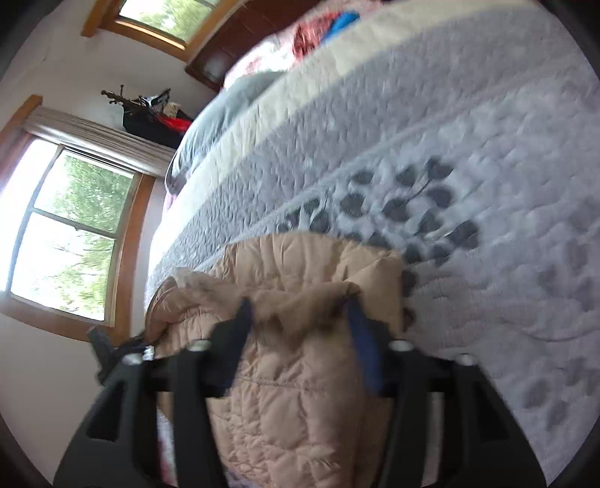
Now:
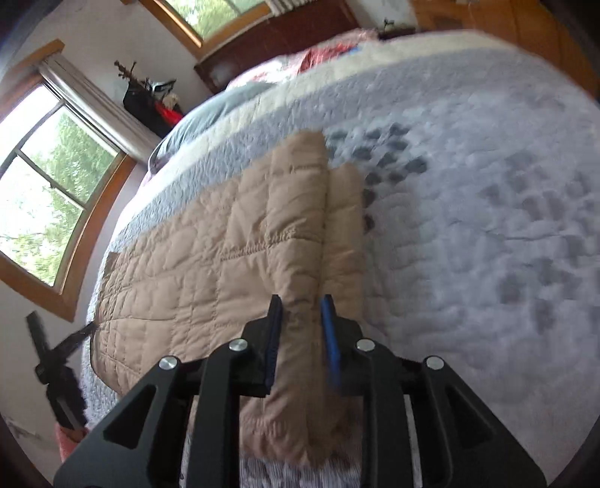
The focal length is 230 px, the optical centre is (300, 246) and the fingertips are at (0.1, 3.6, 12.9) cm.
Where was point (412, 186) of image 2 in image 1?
[460, 269]
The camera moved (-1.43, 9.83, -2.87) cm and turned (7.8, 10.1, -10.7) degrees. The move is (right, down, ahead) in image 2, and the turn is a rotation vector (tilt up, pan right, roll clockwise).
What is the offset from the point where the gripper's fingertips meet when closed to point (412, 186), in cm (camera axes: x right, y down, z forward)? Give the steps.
Match in image 1: (460, 269)
Lens distortion: too large to triangulate
Depth ≈ 16.5 cm
Right of the camera ≈ 9.0 cm
Down from the camera ≈ -4.9 cm
Offset = (right, down, depth) − fingertips = (9.0, -4.9, 16.5) − (0.1, 3.6, 12.9) = (8.9, -8.5, 3.6) cm
Between the fingers? no
